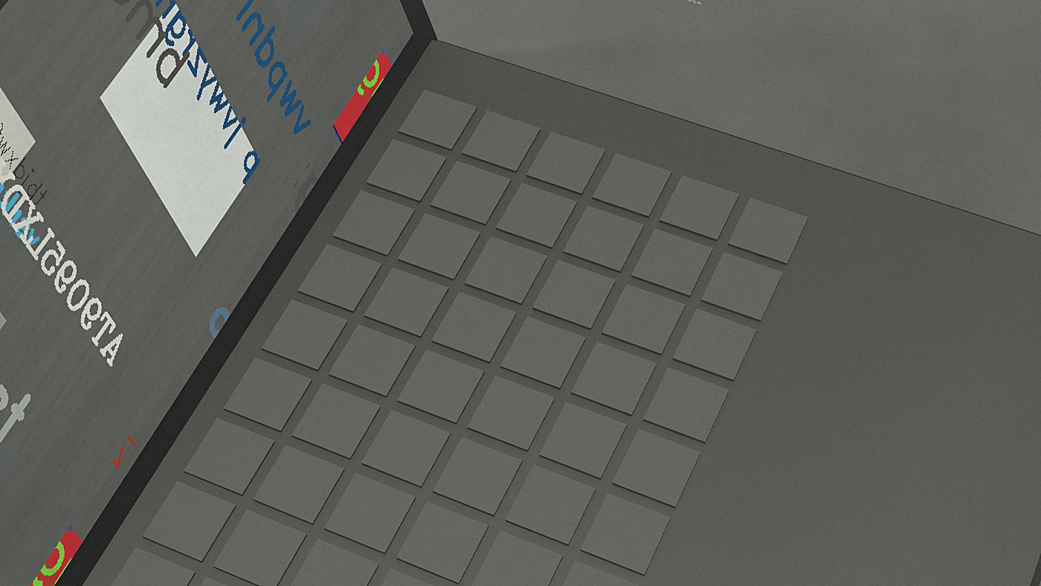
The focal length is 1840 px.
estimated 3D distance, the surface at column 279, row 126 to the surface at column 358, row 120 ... 0.036 m
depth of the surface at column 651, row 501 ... 0.433 m
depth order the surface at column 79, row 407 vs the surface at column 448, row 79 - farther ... the surface at column 448, row 79
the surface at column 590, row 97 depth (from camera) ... 0.504 m
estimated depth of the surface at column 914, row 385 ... 0.449 m
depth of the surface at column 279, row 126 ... 0.461 m
